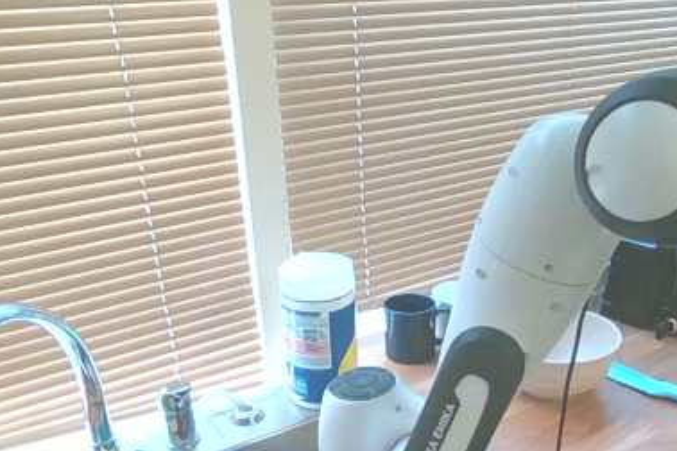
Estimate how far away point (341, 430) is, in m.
0.700
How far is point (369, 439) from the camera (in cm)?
69.6
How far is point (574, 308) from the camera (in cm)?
53.9
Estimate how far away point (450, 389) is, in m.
0.542
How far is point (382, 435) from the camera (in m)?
0.697
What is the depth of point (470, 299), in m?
0.542
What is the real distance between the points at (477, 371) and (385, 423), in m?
0.184
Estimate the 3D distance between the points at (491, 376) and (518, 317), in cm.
4.9
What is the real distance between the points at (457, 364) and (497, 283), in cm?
6.7
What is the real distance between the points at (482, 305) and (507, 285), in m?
0.025
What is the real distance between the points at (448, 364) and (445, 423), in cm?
4.9
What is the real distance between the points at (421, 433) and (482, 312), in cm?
10.9
